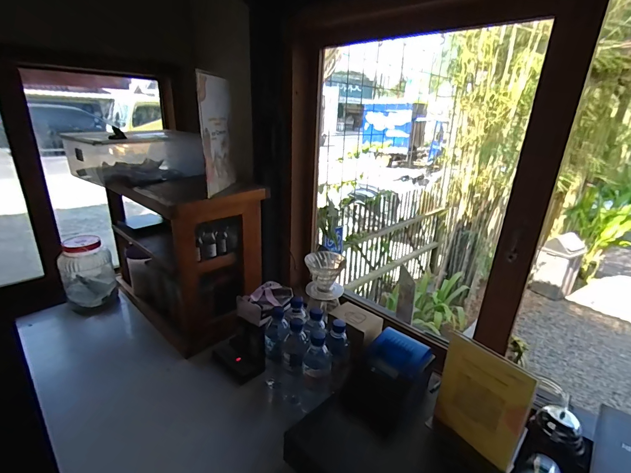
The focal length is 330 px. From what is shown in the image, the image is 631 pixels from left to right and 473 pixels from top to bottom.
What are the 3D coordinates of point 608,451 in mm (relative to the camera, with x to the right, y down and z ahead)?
(579, 427, 656)

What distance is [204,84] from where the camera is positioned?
30.19 inches

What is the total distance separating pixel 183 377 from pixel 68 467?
0.27 metres

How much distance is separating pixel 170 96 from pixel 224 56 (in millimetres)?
254

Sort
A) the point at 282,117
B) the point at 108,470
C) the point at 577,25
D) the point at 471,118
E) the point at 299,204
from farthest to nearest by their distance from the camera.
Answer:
the point at 471,118, the point at 299,204, the point at 282,117, the point at 108,470, the point at 577,25

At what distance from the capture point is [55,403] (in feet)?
2.69

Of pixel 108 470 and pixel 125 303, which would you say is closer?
pixel 108 470

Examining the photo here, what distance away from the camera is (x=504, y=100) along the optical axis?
231.0 cm

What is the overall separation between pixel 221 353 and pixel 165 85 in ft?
3.19

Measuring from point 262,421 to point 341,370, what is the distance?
0.22 metres

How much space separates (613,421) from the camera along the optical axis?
72.1 cm

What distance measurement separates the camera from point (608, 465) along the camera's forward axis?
2.062 ft

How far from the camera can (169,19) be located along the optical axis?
46.68 inches

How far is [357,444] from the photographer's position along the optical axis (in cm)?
63.3

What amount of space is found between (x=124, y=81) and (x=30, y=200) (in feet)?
2.47

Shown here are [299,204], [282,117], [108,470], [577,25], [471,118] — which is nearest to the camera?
[577,25]

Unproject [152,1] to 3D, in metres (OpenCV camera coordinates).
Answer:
(-0.530, -0.765, 1.075)

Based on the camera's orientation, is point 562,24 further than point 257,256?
No

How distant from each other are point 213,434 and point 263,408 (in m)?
0.12

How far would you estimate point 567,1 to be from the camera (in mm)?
563

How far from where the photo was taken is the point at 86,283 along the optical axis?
1.13 m

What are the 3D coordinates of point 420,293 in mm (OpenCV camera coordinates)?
(813, 441, 2572)

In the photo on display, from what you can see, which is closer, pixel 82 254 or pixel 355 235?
pixel 82 254
